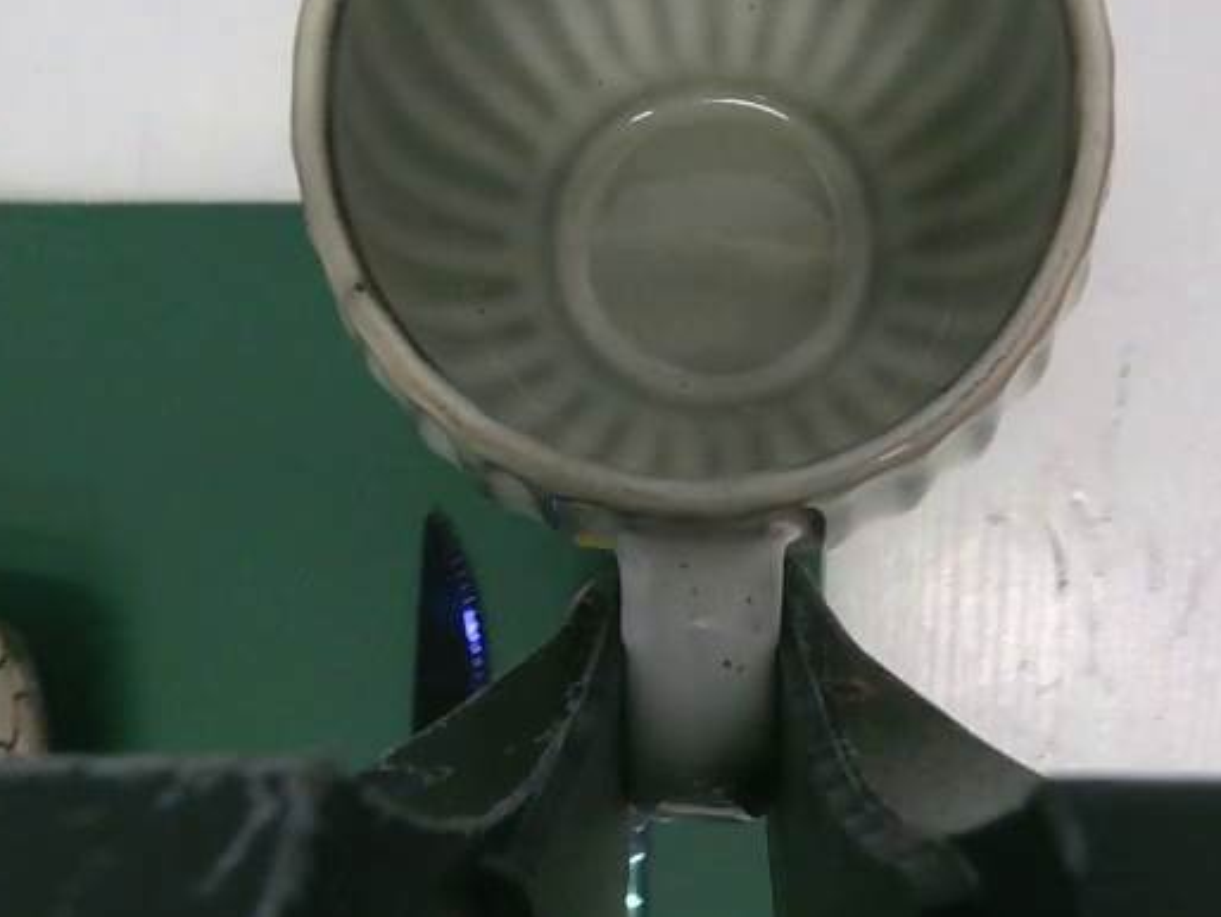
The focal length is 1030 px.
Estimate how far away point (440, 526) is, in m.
0.229
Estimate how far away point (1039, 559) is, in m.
0.224
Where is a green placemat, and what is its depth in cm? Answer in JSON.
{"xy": [58, 431], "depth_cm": 23.4}
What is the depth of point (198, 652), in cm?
23.4
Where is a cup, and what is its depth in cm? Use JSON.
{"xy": [701, 115], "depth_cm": 14.2}
